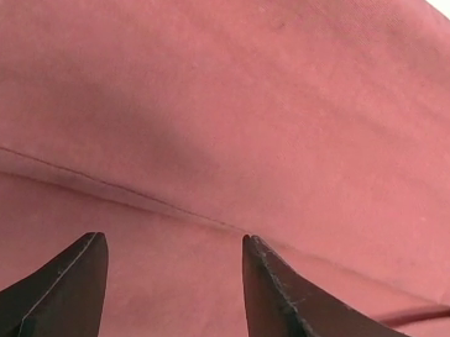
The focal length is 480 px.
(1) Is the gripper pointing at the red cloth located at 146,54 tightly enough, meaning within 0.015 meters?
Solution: no
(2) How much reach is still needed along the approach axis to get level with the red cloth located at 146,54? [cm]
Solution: 6.2
